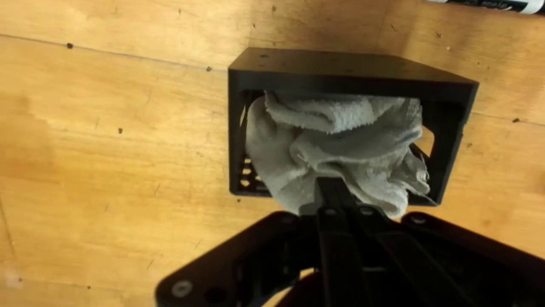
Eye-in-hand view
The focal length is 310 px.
The range from the camera to the spot at pixel (345, 82) is 168 millimetres.
Looking through the camera, the spot at pixel (460, 84) is about 166 millimetres away.
The Euclidean distance from the spot at pixel (460, 84) to the spot at pixel (345, 82) measures 61 millimetres.
